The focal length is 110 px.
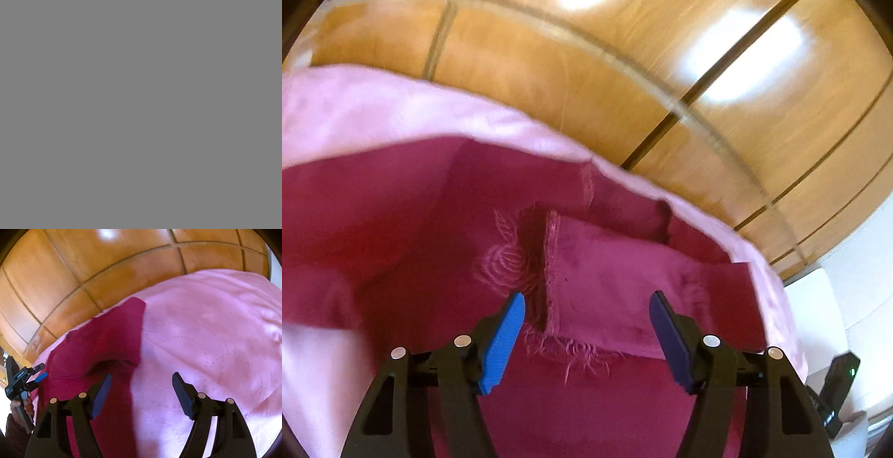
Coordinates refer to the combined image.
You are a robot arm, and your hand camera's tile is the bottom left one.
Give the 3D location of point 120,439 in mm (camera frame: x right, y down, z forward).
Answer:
(-27, 119, 100)

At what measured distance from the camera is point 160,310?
0.231m

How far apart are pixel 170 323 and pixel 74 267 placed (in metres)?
0.392

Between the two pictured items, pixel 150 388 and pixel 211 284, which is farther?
pixel 211 284

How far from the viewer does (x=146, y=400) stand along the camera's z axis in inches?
5.08

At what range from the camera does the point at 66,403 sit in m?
0.066

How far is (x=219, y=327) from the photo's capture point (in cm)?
14.8

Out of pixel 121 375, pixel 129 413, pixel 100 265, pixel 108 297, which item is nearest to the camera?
pixel 129 413

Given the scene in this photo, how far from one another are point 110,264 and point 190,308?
0.984 feet

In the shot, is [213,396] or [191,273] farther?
[191,273]

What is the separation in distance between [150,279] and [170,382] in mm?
353

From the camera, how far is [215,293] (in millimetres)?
195

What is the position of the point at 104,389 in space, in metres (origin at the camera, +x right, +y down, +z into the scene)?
(-0.034, 0.039, 0.092)

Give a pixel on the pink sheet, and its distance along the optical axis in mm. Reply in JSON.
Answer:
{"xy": [211, 334], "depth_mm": 148}

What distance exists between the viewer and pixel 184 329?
6.95 inches

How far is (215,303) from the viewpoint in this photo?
0.181m

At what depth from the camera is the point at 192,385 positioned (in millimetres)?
85

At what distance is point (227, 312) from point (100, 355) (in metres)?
0.248
